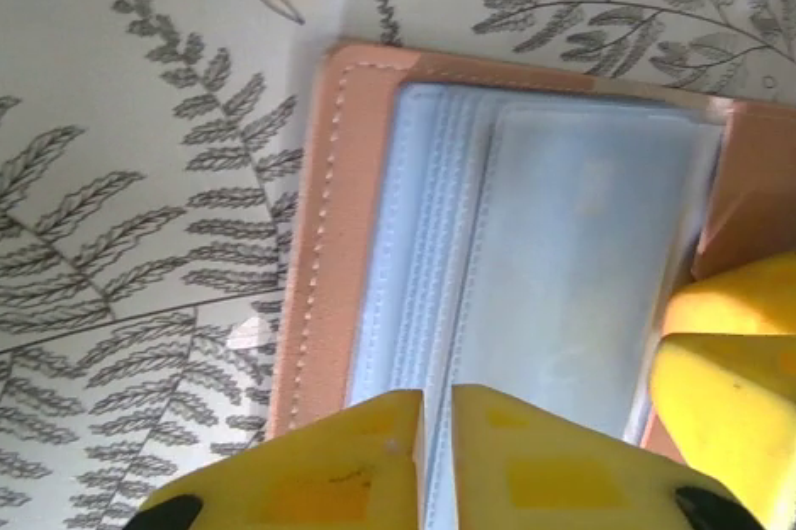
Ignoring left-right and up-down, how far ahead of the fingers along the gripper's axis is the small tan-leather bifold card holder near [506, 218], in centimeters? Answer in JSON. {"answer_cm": 3.2}
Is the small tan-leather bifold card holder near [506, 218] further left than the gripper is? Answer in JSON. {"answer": false}
